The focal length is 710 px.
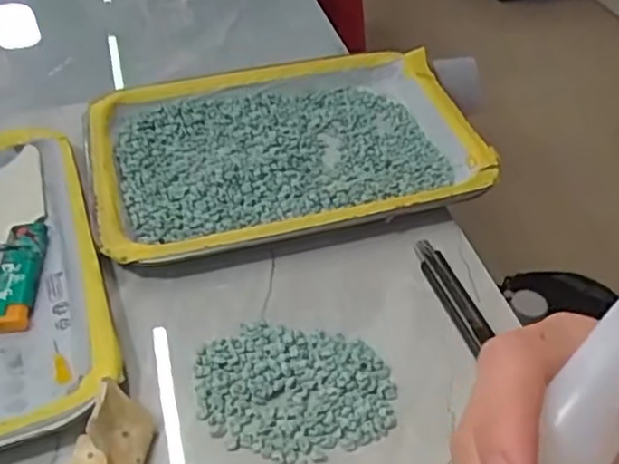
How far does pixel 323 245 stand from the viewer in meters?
0.451

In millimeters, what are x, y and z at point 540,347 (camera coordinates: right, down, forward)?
(63, 31, 190)

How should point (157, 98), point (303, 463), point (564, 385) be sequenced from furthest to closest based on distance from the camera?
1. point (157, 98)
2. point (303, 463)
3. point (564, 385)

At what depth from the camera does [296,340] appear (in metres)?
0.388

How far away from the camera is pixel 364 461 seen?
0.338 meters

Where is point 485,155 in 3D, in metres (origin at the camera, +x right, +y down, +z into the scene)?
(0.122, -0.053, 0.488)

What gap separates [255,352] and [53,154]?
0.239 meters

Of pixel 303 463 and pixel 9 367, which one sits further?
pixel 9 367

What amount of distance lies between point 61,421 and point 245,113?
293 mm

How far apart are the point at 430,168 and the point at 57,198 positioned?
260 mm

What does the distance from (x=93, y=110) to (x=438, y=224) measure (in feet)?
0.909

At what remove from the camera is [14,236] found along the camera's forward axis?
45.5 centimetres

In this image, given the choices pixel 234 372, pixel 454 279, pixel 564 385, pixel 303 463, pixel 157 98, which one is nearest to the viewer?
pixel 564 385

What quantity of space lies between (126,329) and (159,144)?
0.594 ft

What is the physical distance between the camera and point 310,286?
1.397ft

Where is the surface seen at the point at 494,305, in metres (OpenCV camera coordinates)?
(0.111, 0.044, 0.422)

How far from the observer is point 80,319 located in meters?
0.398

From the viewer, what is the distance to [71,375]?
37.9 cm

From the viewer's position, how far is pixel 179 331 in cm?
40.1

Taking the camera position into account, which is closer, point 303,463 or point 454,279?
point 303,463

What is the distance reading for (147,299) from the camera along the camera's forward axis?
1.395ft

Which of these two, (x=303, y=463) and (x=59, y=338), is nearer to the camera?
(x=303, y=463)
